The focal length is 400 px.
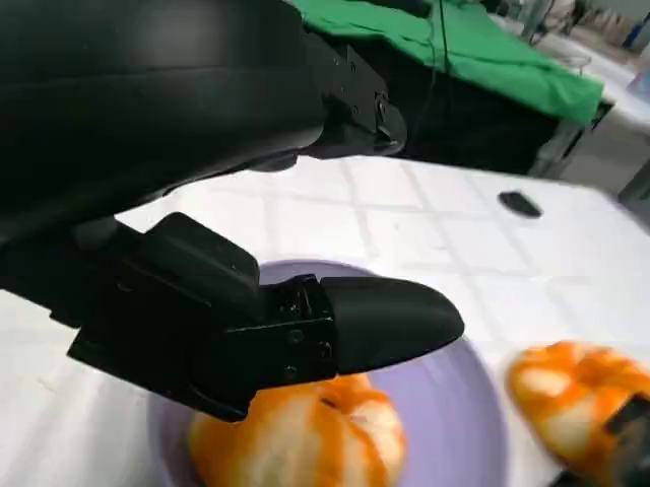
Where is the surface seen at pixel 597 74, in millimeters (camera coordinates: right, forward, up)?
(658, 974, 423)

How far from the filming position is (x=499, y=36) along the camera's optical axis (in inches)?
35.91

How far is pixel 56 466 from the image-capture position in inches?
7.34

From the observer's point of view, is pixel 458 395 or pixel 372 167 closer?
pixel 458 395

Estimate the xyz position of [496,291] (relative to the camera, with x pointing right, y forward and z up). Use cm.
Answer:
(15.2, 36.7, -4.3)

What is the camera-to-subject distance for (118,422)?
20.7 centimetres

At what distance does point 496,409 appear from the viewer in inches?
9.47

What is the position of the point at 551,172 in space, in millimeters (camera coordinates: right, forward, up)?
(453, 813, 148)

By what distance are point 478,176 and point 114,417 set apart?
509mm

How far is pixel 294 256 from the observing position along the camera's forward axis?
13.37 inches

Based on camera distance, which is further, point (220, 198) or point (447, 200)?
point (447, 200)

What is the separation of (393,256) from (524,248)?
0.555 ft

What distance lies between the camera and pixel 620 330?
1.203 feet

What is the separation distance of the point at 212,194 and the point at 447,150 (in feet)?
1.77

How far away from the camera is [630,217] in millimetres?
573

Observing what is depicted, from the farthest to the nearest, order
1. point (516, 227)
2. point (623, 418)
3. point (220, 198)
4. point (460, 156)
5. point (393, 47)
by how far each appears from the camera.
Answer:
point (460, 156), point (393, 47), point (516, 227), point (220, 198), point (623, 418)

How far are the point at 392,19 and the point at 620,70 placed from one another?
832mm

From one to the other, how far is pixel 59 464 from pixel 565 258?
474mm

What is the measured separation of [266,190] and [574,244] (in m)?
0.36

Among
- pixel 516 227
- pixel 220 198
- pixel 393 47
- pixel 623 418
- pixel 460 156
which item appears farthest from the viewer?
pixel 460 156

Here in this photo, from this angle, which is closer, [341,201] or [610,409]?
[610,409]

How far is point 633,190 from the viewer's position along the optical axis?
75.8 cm

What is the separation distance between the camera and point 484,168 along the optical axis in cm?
80.5
